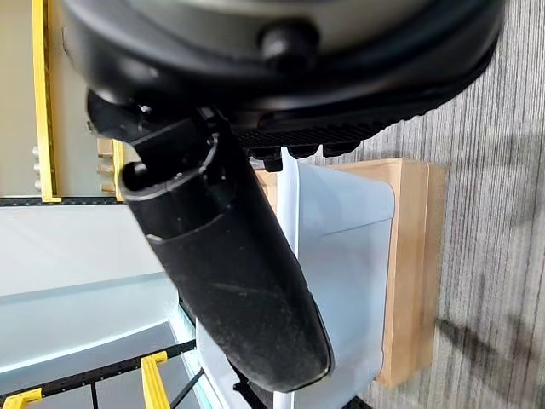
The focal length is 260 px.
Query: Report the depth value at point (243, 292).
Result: 70 mm
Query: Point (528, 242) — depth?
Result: 460 mm
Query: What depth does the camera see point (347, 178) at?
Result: 429 mm
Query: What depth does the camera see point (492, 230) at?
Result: 505 mm
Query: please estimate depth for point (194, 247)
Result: 63 mm
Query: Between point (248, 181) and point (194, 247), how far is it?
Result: 21 mm
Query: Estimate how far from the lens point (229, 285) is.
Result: 68 mm
